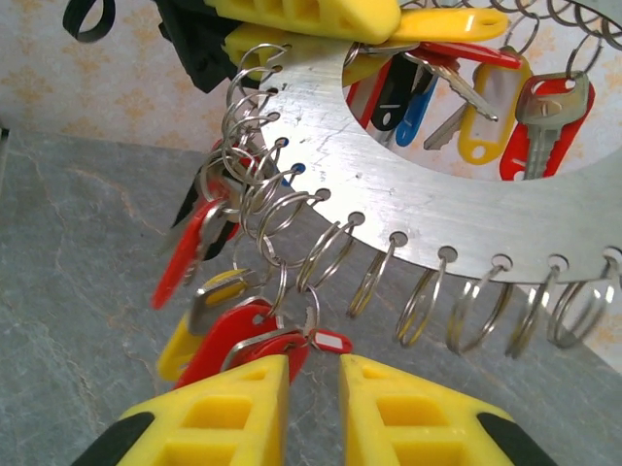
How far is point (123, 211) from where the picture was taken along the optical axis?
17.39 inches

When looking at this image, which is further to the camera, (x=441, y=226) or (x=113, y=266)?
(x=113, y=266)

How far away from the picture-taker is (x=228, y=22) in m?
0.149

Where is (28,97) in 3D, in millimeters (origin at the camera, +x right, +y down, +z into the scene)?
(-420, -194, 552)

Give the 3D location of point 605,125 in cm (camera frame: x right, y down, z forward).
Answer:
(43.3, -15.5, 56.0)

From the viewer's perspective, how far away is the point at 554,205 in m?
0.087

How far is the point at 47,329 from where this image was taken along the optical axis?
291 millimetres

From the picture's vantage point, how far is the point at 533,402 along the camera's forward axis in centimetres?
41.6

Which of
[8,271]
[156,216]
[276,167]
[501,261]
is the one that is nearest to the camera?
[501,261]

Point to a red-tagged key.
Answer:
(244,334)

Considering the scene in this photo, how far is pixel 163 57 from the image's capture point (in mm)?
601

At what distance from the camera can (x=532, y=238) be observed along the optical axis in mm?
85

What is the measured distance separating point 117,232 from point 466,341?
16.69 inches

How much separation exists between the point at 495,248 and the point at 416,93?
0.111 meters

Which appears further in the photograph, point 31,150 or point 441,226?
point 31,150

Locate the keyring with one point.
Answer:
[466,204]

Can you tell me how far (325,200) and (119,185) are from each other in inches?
18.13

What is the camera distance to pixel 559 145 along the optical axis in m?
0.150

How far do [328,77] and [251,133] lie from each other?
3.0 cm
